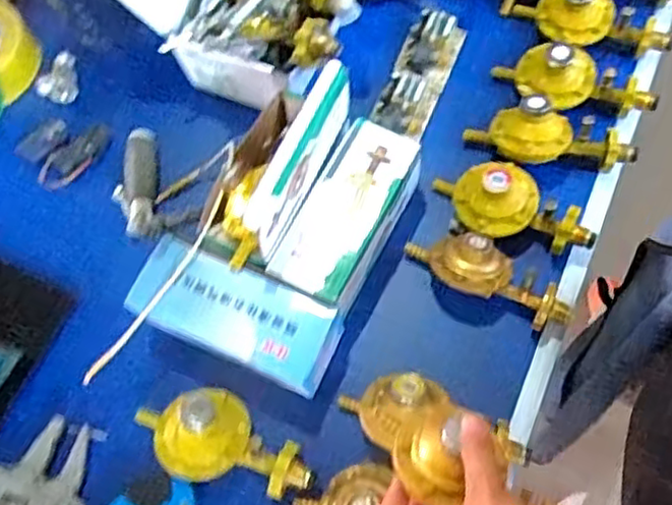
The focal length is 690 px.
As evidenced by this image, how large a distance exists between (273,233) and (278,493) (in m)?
0.225

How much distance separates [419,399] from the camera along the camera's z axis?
0.598m

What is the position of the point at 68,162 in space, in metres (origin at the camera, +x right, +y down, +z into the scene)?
(-0.291, -0.098, 0.774)

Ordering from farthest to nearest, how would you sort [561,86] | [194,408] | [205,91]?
[205,91]
[561,86]
[194,408]

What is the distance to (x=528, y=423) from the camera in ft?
2.195

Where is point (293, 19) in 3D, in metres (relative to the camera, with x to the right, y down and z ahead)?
(-0.043, -0.238, 0.712)

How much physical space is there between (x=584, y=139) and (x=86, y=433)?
1.895 feet

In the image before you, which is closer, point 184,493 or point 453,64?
point 184,493

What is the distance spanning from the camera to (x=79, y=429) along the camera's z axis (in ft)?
2.221

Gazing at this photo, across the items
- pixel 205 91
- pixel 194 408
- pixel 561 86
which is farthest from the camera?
pixel 205 91

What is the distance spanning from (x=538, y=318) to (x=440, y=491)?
0.241 metres

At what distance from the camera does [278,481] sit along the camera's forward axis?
0.605 meters

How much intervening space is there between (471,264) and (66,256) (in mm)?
421

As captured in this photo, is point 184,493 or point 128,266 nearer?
point 184,493

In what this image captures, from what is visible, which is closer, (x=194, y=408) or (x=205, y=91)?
(x=194, y=408)

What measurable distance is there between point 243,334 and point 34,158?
13.52 inches

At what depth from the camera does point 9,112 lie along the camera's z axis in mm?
815

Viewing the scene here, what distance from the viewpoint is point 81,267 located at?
738 millimetres

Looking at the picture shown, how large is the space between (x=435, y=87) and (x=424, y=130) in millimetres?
52

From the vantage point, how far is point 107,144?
0.772 m

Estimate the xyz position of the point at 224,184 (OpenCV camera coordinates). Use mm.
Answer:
(-103, -63, 649)

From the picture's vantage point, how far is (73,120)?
31.17 inches

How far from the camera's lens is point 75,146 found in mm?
779
